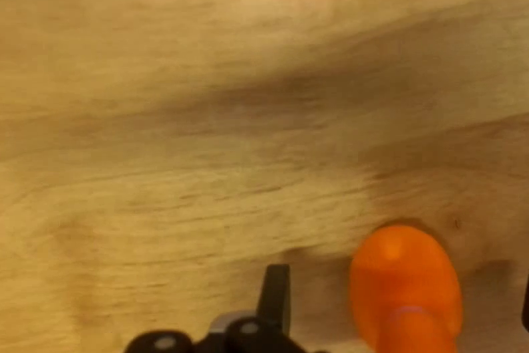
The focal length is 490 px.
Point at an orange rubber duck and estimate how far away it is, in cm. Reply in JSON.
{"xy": [405, 278], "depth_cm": 15.5}
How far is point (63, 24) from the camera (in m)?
0.158
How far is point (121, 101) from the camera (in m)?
0.165
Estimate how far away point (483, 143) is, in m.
0.159
